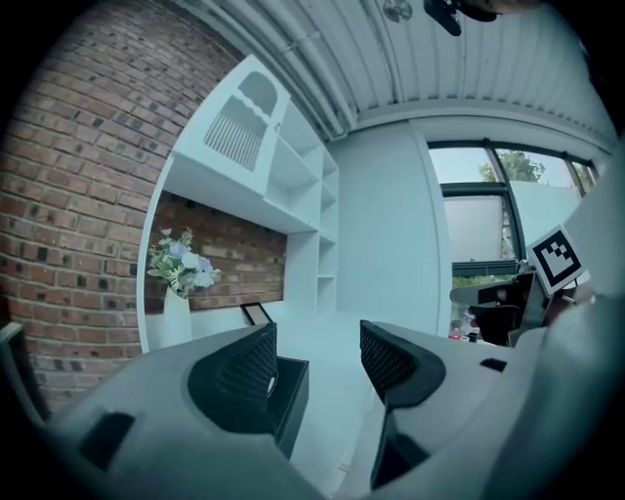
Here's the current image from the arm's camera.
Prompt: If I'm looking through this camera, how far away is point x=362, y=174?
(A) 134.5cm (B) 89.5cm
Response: A

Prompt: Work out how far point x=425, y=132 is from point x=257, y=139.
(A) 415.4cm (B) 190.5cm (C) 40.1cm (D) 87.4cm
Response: B

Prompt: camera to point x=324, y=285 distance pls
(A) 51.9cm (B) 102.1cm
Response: B

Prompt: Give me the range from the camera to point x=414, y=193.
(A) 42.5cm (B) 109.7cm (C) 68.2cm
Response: B

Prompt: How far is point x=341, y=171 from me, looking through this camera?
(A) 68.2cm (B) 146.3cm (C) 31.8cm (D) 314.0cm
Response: B

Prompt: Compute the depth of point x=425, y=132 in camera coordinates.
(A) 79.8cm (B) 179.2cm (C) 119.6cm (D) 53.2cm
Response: C

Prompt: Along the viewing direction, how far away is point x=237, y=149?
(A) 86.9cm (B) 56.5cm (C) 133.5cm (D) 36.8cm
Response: D

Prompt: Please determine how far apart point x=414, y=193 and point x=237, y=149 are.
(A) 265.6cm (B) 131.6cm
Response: B

